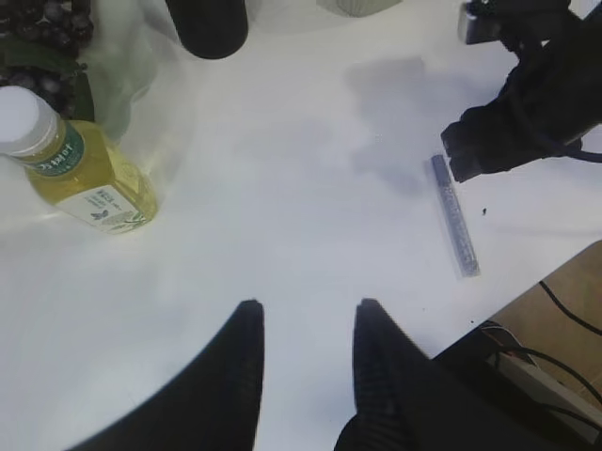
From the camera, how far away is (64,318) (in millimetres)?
446

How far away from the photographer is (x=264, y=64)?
1.702 ft

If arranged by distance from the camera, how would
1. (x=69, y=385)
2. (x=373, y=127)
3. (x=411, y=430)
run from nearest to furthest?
(x=411, y=430) < (x=69, y=385) < (x=373, y=127)

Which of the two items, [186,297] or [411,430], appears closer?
[411,430]

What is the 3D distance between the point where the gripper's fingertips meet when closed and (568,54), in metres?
0.249

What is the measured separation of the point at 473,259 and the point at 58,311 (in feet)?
1.328

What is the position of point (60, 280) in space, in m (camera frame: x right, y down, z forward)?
(-0.234, 0.069, 0.455)

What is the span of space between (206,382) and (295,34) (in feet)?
1.656

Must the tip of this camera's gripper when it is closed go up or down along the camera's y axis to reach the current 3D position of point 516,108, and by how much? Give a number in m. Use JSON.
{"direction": "up", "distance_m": 0.099}

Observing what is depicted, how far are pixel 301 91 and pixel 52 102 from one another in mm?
248

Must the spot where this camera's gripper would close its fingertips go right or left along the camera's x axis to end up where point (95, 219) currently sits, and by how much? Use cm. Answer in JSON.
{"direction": "left", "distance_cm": 18.0}

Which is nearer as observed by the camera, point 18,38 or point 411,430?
point 411,430

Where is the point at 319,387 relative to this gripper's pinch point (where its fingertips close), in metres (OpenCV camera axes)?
(0.015, 0.134, 0.314)

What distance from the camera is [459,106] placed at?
0.510 m

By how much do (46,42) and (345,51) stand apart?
0.308 m

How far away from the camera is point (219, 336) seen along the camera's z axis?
97 millimetres

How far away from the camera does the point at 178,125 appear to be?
1.636ft

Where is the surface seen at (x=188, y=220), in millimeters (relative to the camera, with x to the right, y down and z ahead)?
(-115, 10, 472)

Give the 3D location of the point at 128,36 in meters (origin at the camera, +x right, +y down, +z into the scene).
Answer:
(-0.181, -0.183, 0.490)

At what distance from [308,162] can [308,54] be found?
0.129 metres

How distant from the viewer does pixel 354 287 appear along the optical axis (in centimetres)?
45.8

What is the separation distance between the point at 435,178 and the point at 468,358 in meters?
0.565

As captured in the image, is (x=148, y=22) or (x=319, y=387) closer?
(x=319, y=387)

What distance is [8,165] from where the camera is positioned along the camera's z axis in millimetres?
484

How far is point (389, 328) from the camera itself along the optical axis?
0.329 feet

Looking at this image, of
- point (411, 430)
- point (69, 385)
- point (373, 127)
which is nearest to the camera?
point (411, 430)

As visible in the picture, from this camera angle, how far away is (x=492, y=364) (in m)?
0.928
